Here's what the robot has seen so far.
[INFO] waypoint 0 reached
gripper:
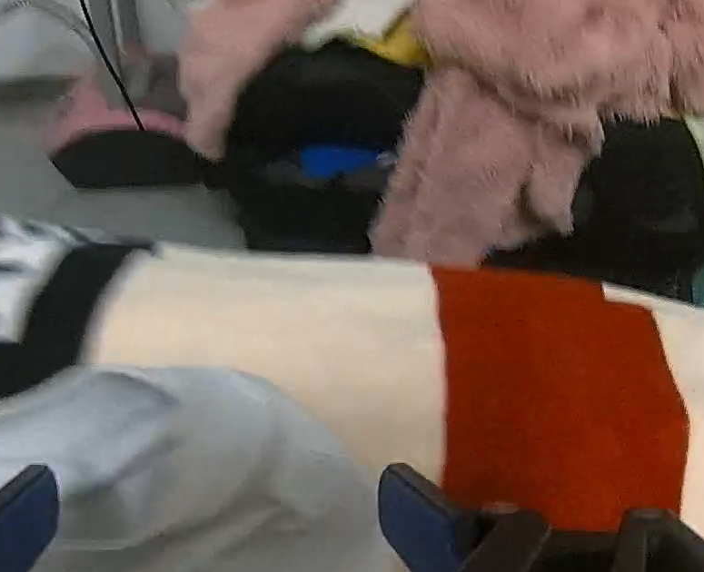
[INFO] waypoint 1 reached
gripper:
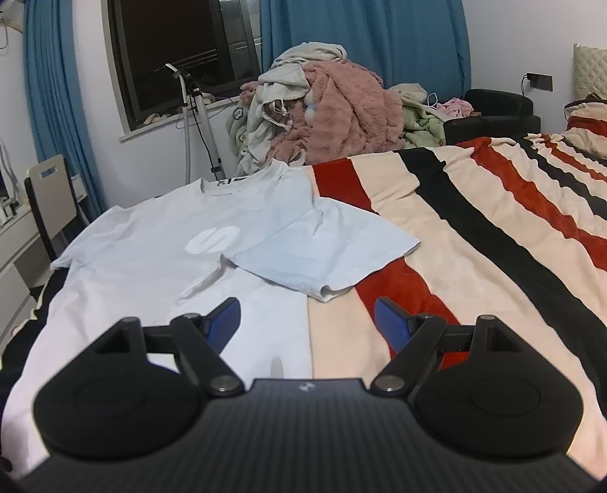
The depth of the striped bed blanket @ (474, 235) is 37.5 centimeters.
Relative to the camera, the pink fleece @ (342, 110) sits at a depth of 103.8 centimeters.
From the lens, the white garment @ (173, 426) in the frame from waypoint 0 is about 15.7 centimeters away.
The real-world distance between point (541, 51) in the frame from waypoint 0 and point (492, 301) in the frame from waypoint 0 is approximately 42.5 centimeters.
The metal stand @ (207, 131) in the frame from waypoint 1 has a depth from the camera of 127.0 centimeters.
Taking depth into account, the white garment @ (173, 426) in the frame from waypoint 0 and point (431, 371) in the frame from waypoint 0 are 9.0 centimeters apart.
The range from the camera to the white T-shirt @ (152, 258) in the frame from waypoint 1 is 41.1 centimeters.
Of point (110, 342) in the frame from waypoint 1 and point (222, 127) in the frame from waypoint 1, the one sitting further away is point (222, 127) in the frame from waypoint 1.
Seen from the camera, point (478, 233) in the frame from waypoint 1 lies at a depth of 37.9 centimeters.
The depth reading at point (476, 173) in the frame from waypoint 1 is 52.4 centimeters.
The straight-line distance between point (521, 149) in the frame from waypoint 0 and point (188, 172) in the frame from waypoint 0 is 61.0 centimeters.
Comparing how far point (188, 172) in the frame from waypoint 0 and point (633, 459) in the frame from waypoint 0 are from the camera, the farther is point (188, 172) in the frame from waypoint 0.
